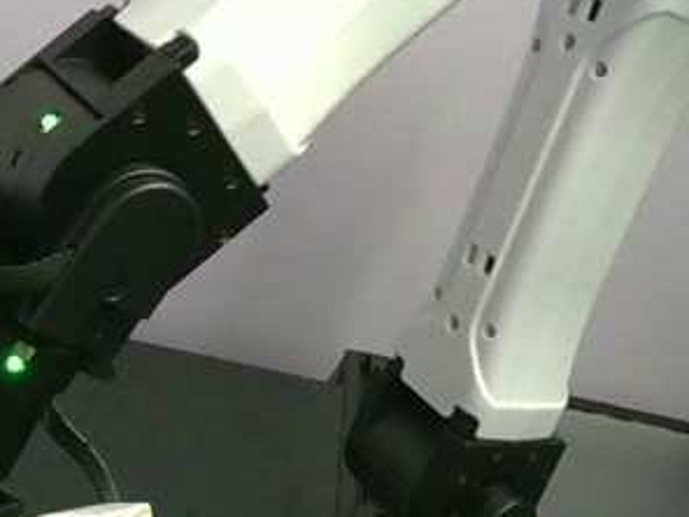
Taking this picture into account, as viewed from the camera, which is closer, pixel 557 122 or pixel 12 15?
pixel 557 122

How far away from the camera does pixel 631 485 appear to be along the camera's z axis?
2.347 ft

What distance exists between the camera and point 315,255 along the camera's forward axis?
771mm

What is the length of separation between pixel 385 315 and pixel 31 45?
1.092 ft

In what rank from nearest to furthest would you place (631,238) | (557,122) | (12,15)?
(557,122) < (12,15) < (631,238)

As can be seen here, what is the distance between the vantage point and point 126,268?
27.1 centimetres

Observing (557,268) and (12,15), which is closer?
(557,268)

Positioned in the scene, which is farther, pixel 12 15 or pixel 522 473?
pixel 12 15

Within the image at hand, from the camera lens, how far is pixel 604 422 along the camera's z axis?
794 mm

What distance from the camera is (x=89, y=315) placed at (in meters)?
0.27

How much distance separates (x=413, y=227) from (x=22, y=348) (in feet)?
1.67

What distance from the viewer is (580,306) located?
42.1 centimetres

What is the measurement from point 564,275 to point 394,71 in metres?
0.35

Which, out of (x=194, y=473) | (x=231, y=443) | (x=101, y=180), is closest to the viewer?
(x=101, y=180)

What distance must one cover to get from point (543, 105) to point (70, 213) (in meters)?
0.20

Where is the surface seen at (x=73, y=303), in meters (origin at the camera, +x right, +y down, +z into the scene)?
(-0.073, 0.012, 0.266)

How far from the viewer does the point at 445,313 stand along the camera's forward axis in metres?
0.43

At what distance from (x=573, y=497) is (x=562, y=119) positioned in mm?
369

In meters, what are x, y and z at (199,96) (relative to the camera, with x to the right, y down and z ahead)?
(-0.040, -0.044, 0.275)

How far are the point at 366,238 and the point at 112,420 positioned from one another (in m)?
0.24

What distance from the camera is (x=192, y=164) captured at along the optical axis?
0.28 metres

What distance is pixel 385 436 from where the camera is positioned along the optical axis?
45.1cm

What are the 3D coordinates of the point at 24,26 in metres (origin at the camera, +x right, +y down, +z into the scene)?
(-0.231, -0.166, 0.712)
